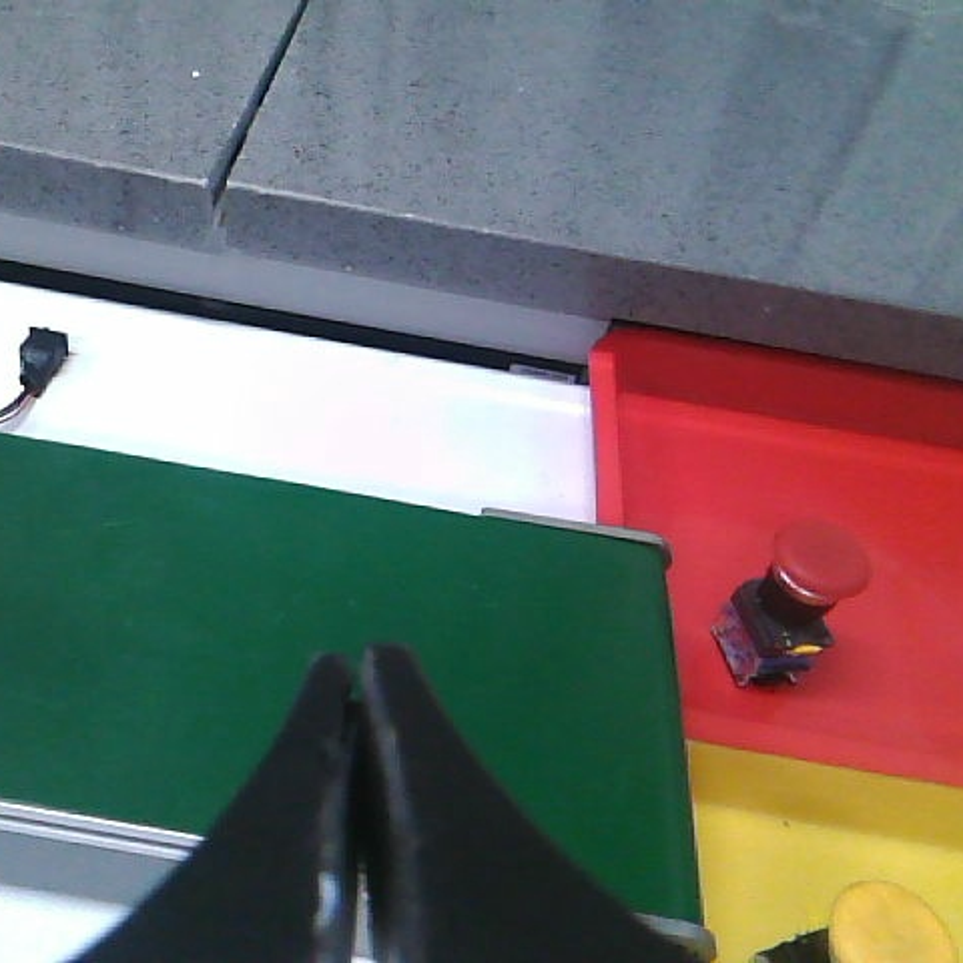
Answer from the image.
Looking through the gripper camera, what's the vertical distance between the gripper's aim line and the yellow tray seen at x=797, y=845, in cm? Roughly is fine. down by 21
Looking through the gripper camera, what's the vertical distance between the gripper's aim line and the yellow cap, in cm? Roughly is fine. down by 17
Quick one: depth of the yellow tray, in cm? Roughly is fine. 39
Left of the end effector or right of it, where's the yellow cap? right
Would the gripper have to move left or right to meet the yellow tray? right
